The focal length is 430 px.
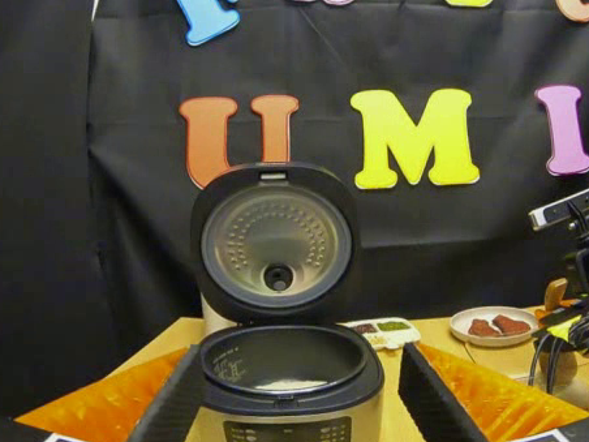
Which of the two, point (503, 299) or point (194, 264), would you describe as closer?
point (194, 264)

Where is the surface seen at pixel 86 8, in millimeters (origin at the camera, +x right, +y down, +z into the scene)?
(-600, -653, 921)

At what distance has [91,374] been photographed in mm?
987

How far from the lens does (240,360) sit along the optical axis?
54.0 centimetres

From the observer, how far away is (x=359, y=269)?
1.855 ft

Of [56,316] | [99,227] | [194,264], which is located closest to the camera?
[194,264]

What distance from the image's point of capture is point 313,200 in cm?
51.1

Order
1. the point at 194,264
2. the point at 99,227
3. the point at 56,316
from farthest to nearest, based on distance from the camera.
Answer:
the point at 99,227 → the point at 56,316 → the point at 194,264

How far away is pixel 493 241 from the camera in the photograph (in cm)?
100.9

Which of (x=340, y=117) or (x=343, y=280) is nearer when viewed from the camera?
(x=343, y=280)

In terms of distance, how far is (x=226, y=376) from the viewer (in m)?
0.51

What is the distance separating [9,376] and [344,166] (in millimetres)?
1028

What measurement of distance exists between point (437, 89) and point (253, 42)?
515 millimetres

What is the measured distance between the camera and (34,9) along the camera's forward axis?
0.76m

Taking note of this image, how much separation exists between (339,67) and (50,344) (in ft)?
3.64

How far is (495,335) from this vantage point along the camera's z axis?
2.398 ft

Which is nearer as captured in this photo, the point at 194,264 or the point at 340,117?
the point at 194,264

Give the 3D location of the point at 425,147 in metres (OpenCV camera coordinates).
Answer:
(0.335, -0.206, 1.010)

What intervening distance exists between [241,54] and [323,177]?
711mm

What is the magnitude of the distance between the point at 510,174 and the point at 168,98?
3.071ft

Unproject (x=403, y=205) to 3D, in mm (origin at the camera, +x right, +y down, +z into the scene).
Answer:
(273, -41, 1020)

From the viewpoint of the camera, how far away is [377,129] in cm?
101.5

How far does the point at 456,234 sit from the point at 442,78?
0.47 meters
